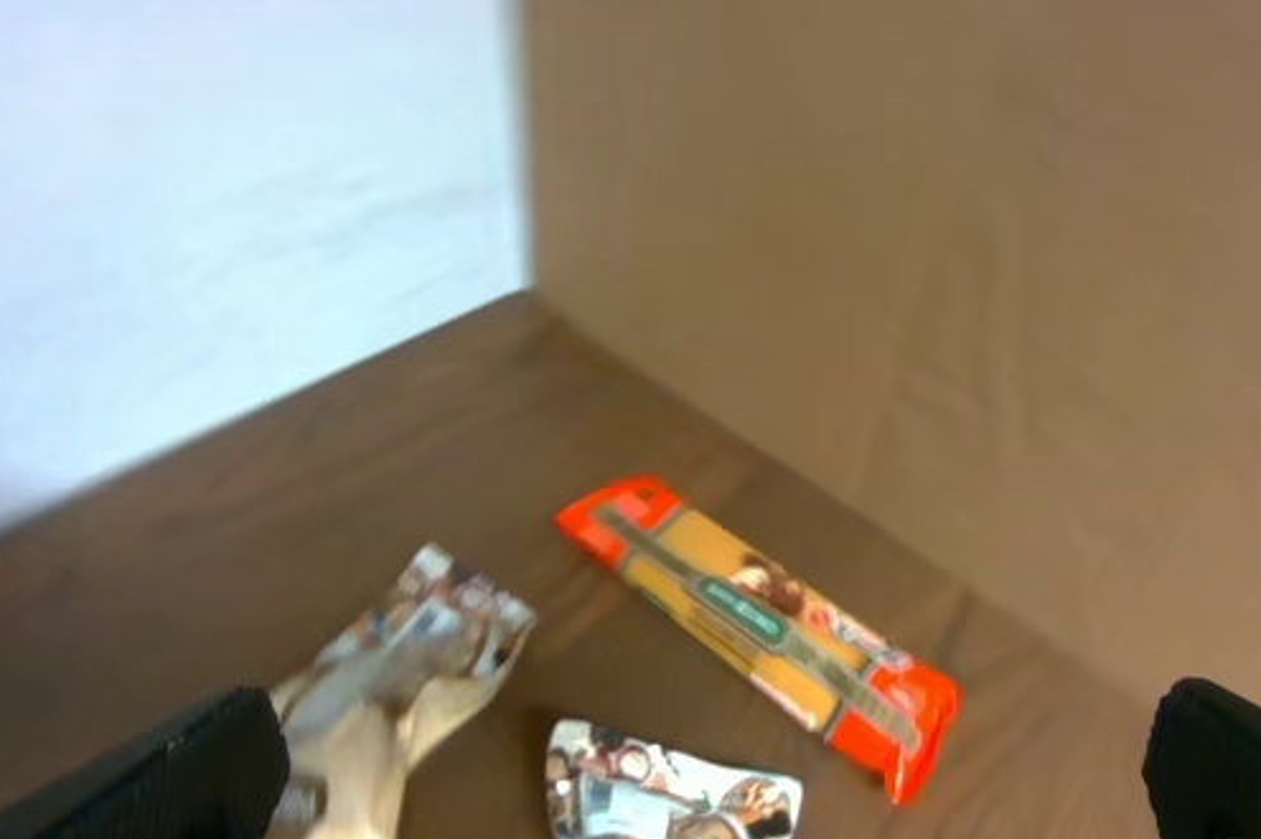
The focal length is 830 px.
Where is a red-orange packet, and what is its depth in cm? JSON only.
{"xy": [865, 697], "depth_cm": 51.8}
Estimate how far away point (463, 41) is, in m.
0.660
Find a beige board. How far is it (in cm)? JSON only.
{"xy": [1069, 258], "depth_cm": 45.8}
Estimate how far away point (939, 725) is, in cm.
51.3
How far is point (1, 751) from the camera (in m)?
0.471
